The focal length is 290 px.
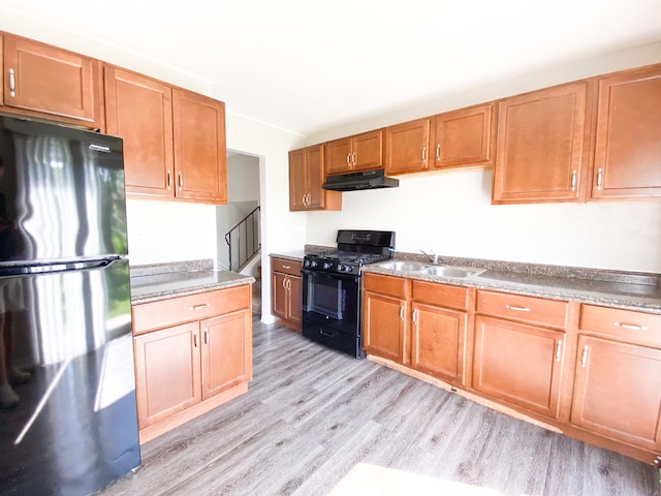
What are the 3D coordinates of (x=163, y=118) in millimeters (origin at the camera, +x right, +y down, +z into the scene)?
(-1151, -895, 2004)

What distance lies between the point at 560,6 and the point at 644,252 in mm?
1673

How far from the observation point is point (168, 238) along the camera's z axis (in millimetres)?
2377

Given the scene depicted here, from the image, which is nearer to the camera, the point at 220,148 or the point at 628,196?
the point at 628,196

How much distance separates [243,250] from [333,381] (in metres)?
4.13

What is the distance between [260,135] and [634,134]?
130 inches

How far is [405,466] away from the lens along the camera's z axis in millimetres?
1640

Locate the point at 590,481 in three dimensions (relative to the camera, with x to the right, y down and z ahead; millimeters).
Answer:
(1379, 1236, 1541)

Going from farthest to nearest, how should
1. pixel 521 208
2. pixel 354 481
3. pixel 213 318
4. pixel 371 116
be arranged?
pixel 371 116 > pixel 521 208 > pixel 213 318 > pixel 354 481

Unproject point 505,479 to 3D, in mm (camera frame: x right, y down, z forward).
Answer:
(933, 1236, 1548)

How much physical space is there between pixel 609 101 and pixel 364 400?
8.58 ft

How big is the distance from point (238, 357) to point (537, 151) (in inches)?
105

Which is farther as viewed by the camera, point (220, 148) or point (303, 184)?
point (303, 184)

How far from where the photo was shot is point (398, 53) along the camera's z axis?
2.07m

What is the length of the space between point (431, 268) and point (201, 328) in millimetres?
2075

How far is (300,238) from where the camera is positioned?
13.7 ft

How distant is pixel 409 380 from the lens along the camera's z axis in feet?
8.30

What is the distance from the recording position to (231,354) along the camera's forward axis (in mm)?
2148

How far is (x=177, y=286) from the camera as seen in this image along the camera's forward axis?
6.23 ft

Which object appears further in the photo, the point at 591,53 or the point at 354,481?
the point at 591,53

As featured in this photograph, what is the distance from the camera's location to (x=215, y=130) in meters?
2.28

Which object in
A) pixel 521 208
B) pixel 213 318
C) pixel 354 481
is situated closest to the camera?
pixel 354 481

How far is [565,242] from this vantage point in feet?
7.45
